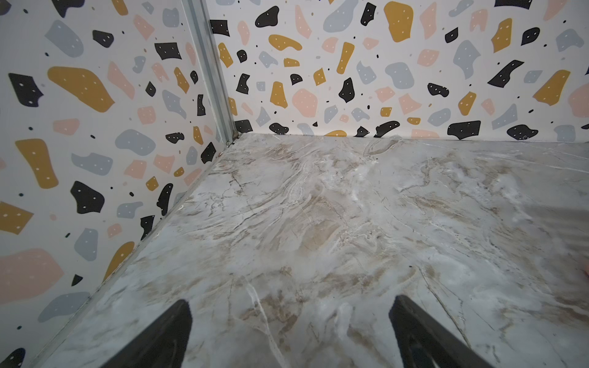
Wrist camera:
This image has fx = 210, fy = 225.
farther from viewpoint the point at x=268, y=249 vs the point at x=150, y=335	point at x=268, y=249
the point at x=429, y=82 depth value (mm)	386
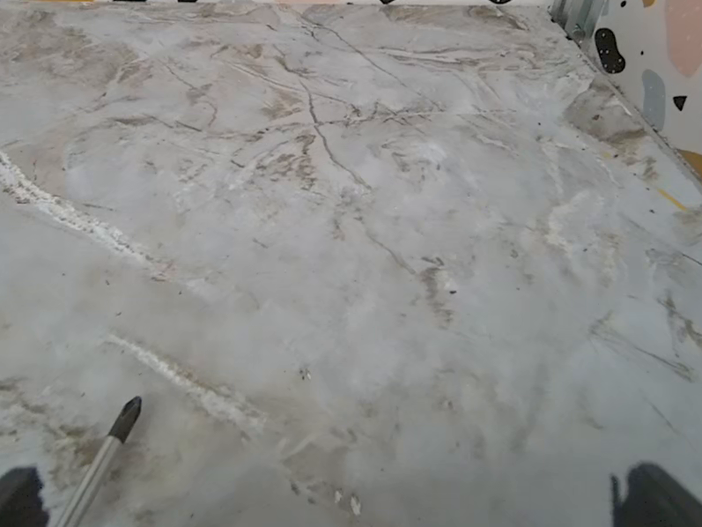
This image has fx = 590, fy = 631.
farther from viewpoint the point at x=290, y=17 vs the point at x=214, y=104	point at x=290, y=17
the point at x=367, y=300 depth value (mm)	252
